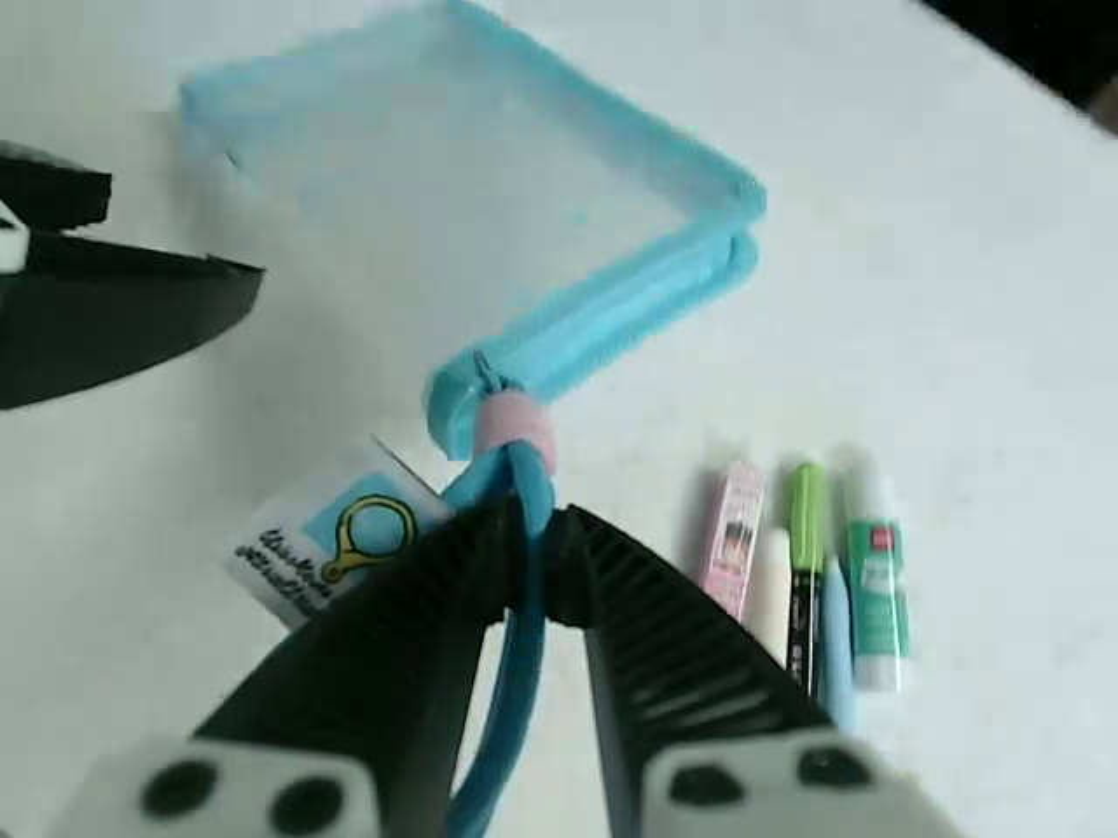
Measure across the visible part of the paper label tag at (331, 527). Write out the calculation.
Real size ≈ 3.1 cm
Edges: (249, 591), (408, 468)
Apparent size = √((408 - 249)² + (591 - 468)²) = 201 px
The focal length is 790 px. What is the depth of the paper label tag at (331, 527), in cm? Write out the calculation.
Depth = focal length · real size / apparent size = 790 · 3.1 / 201 = 12.2 cm
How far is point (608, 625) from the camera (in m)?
0.103
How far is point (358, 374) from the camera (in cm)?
30.5
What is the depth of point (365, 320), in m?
0.312
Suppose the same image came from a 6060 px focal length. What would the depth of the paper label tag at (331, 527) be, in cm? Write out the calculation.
Depth = focal length · real size / apparent size = 6060 · 3.1 / 201 = 93.5 cm
